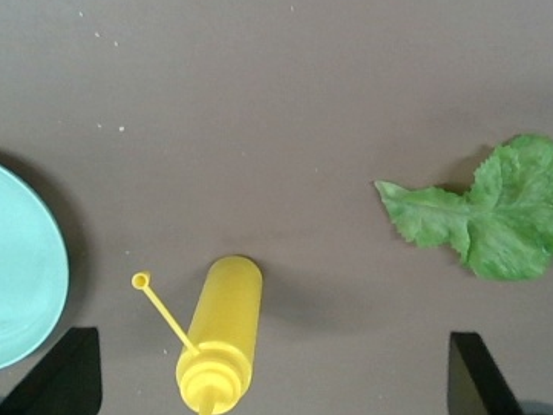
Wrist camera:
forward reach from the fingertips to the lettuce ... 31.2 cm
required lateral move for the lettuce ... Right
